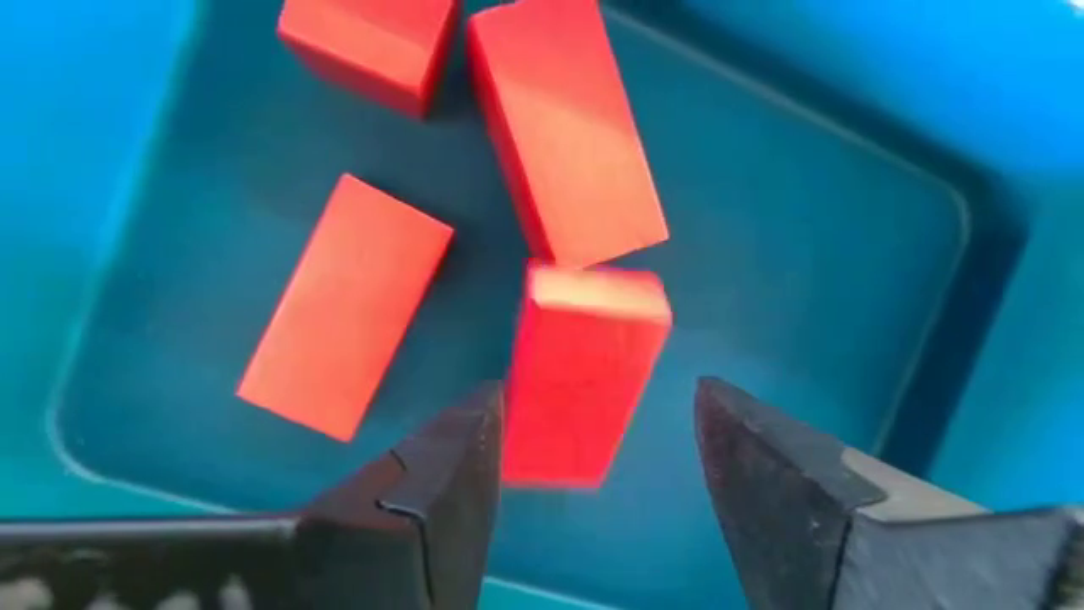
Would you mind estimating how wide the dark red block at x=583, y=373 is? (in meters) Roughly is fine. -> 0.03 meters
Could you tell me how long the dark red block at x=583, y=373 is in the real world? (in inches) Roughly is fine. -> 2 inches
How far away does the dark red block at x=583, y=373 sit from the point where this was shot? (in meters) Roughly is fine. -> 0.12 meters
